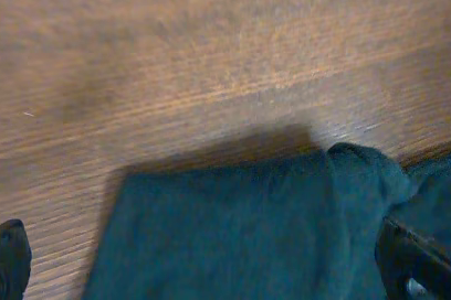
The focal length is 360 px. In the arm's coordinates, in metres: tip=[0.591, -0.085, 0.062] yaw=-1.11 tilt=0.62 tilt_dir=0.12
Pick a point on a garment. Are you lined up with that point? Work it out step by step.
Garment: at (250, 235)
Spot straight below the gripper: (169, 205)
Error right in the picture ≈ 0.035 m
Error up in the picture ≈ -0.013 m
Picture right, in the arm's axes = (cos(yaw), sin(yaw)) = (cos(-1.11), sin(-1.11)) = (0.445, -0.896)
Picture up, in the arm's axes = (-sin(yaw), cos(yaw)) = (0.896, 0.445)
Move = error right · picture right + error up · picture up = 0.035 · (0.445, -0.896) + (-0.013) · (0.896, 0.445) = (0.004, -0.037) m
Goal = tip + move = (0.591, -0.085) + (0.004, -0.037) = (0.595, -0.122) m
Length of the move = √(0.004² + (-0.037)²) = 0.037 m
Lined up (within 0.02 m)? 0.037 ≥ 0.02, so no
